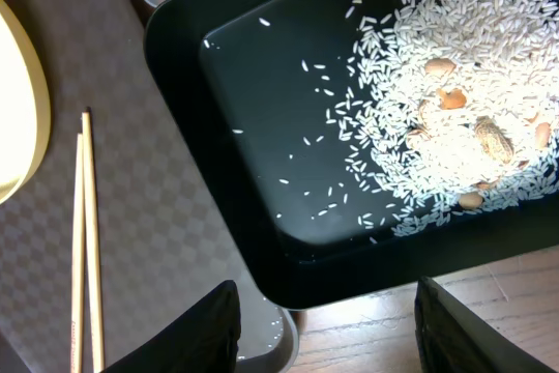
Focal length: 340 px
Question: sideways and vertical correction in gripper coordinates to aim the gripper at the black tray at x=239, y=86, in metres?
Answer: Left by 0.052 metres, up by 0.040 metres

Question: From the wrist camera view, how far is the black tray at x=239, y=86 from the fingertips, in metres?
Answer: 0.161 metres

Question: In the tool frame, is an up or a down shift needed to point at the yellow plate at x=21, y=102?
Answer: Up

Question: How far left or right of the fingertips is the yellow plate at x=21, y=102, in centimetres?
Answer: Left by 21.7 centimetres

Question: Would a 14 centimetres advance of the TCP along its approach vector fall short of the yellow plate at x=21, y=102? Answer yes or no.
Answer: Yes

